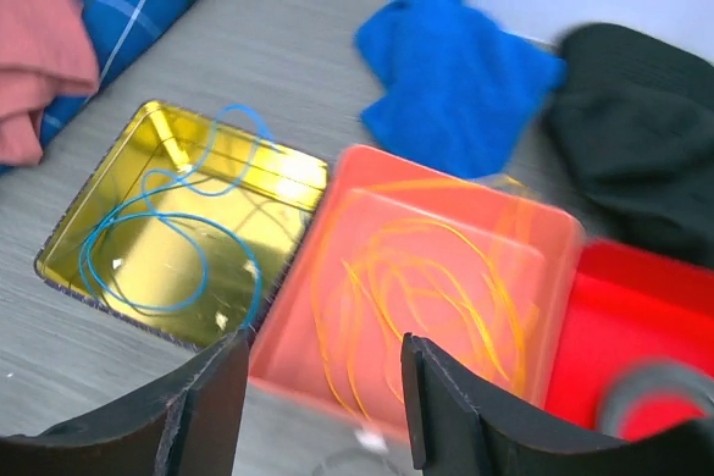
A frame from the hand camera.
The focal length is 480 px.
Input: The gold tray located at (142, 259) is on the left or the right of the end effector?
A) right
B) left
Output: B) left
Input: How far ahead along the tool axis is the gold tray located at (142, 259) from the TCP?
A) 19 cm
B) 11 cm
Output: A) 19 cm
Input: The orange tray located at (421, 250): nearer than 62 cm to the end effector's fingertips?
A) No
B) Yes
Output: B) Yes
